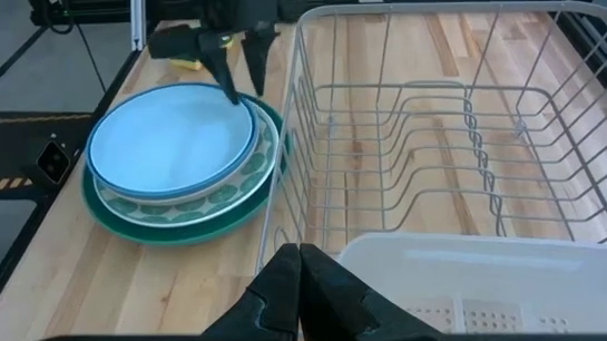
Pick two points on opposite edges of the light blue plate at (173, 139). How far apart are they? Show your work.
Physical span ≈ 18.5 cm
Edge pixels: (88, 157), (255, 125)
Span in the image = √((255 − 88)² + (157 − 125)²) = 170 px
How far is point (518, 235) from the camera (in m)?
0.370
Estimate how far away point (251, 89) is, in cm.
56.4
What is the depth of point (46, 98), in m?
2.176
